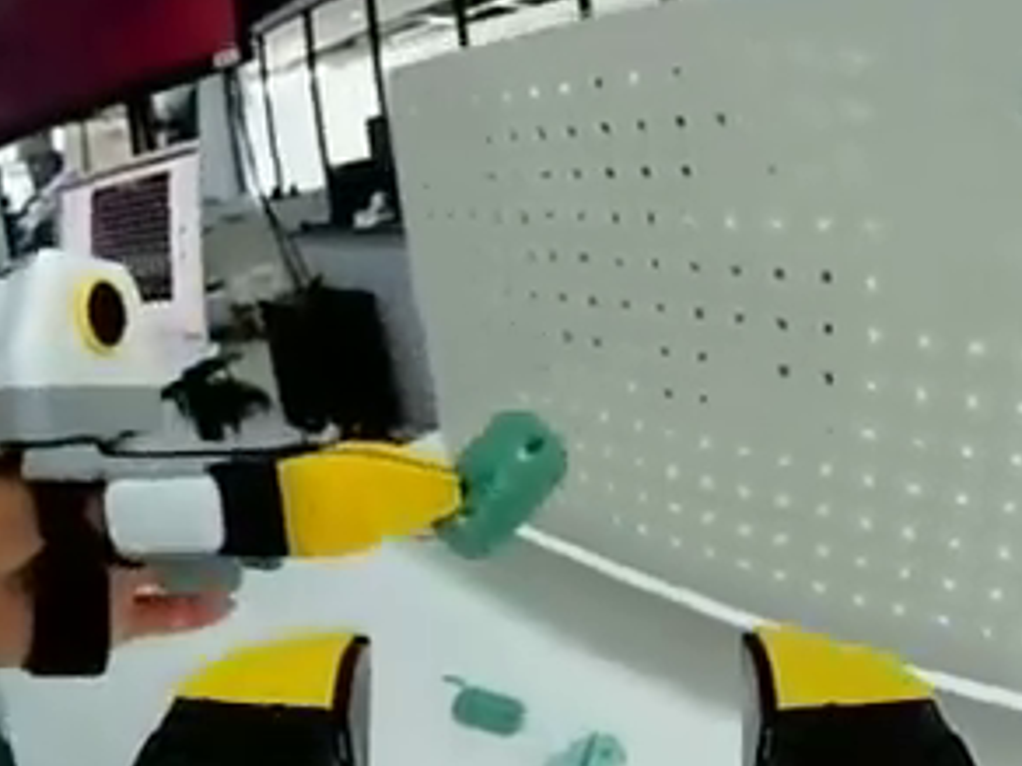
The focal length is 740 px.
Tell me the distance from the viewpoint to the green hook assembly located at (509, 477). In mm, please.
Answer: The green hook assembly located at (509, 477) sits 192mm from the camera.
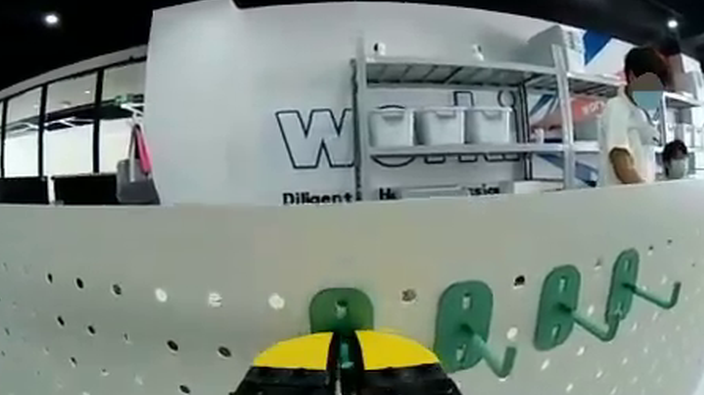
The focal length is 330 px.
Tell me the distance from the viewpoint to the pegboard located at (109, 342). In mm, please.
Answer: The pegboard located at (109, 342) sits 122mm from the camera.
